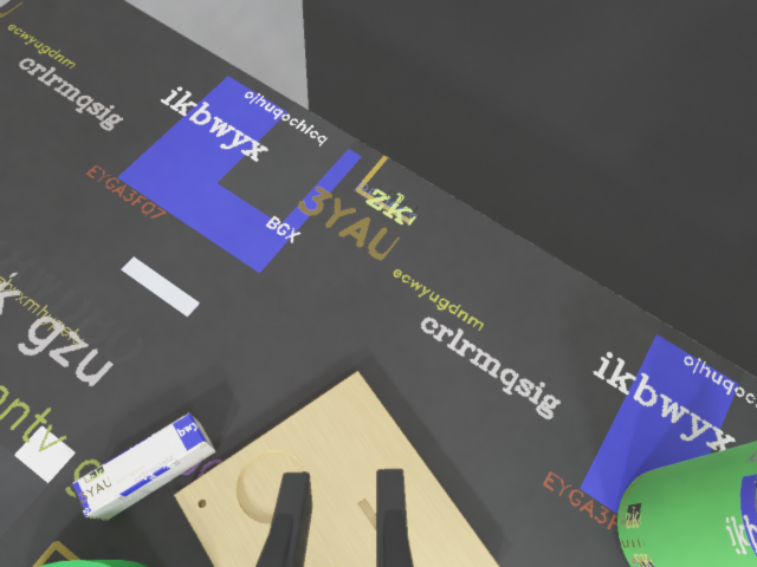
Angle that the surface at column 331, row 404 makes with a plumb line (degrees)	90
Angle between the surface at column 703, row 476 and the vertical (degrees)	0
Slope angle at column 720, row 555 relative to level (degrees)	90
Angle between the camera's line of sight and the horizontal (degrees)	65
